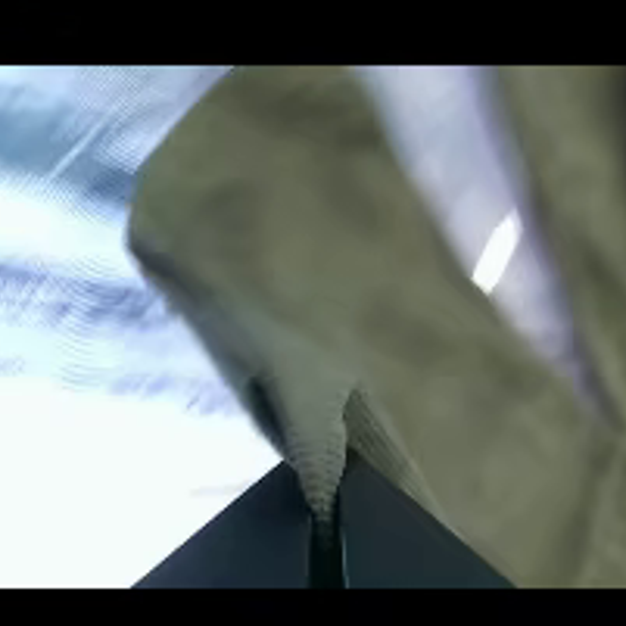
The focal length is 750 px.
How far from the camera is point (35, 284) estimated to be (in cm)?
23.5

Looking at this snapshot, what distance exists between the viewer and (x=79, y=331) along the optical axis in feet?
0.80

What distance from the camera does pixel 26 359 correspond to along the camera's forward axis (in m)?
0.23

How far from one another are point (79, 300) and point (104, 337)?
1.5 cm

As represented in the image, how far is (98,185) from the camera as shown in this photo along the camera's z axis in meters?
0.25

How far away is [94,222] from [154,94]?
50 millimetres

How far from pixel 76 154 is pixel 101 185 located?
0.01 metres

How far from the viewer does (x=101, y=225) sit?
0.813ft

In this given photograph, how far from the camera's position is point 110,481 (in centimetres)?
25.0

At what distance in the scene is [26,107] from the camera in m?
0.23

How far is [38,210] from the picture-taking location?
0.772 feet

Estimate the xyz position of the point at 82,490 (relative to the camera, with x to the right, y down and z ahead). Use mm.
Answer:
(-76, 59, 245)

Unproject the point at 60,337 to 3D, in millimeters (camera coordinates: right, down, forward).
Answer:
(-81, 8, 240)

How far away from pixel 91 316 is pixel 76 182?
0.143 feet

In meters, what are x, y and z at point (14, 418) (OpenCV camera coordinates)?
(-0.094, 0.033, 0.231)

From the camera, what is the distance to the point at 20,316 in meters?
0.23

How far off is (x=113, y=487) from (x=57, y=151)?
0.11 metres

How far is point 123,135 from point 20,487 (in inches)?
4.73
